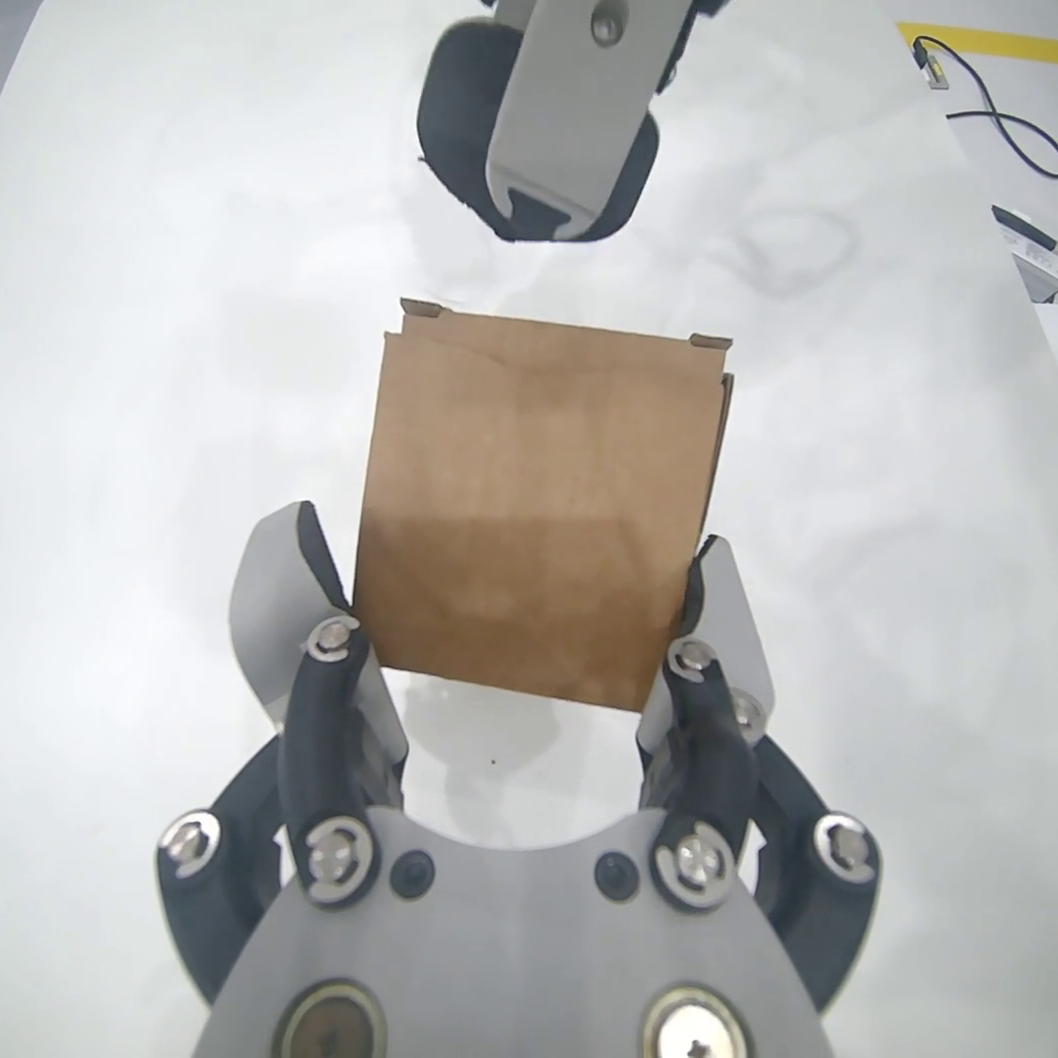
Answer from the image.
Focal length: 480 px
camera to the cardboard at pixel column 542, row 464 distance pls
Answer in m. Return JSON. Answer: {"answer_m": 0.109}
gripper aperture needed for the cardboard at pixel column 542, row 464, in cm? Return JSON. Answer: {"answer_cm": 7.7}
